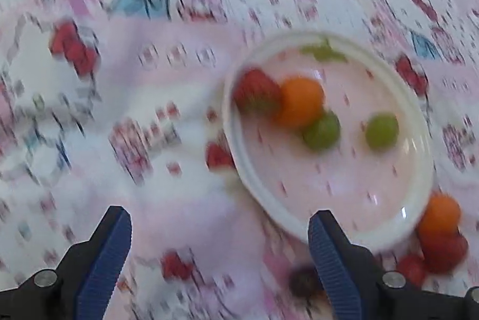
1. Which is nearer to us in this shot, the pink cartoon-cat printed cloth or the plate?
pink cartoon-cat printed cloth
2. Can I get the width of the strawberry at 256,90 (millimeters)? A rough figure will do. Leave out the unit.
33
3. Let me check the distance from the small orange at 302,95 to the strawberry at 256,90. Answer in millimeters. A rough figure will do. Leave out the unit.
38
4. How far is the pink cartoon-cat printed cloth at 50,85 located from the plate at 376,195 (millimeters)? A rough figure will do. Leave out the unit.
272
